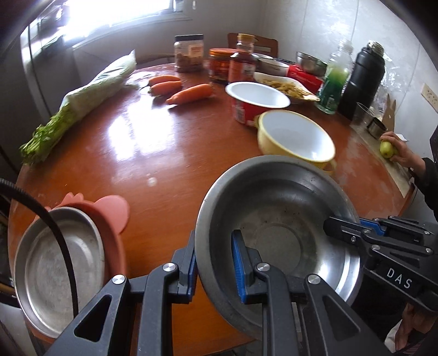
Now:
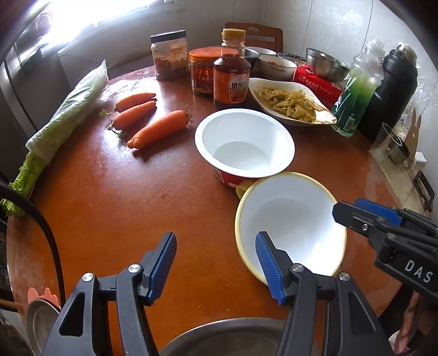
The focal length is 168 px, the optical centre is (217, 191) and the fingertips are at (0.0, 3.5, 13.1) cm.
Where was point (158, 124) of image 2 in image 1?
[191, 90]
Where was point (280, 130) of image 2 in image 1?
[279, 94]
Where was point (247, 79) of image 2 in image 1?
[254, 69]
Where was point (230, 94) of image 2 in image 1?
[242, 77]
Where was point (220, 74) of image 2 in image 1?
[235, 63]
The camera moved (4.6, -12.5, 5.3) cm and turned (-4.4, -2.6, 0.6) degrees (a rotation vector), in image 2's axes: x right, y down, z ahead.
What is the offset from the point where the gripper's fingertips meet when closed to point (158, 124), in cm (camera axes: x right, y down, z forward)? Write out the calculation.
In image 1: (191, 90)
Lens distortion: too large to triangulate
Estimated depth ≈ 22.2 cm
Right of the camera ≈ -8.7 cm
Down from the camera ≈ -9.8 cm
From the fingertips = (right, down, depth) - fingertips = (-8.7, -9.8, 22.2) - (0.0, 3.5, 13.1) = (-8.7, -13.3, 9.1) cm
Between the fingers? no
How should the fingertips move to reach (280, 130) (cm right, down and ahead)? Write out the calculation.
In image 1: (279, 94)
Lens distortion: too large to triangulate
Estimated depth ≈ 18.4 cm
Right of the camera ≈ 7.6 cm
Down from the camera ≈ -7.3 cm
From the fingertips = (right, down, depth) - fingertips = (7.6, -7.3, 18.4) - (0.0, 3.5, 13.1) = (7.6, -10.8, 5.3) cm
Between the fingers? no
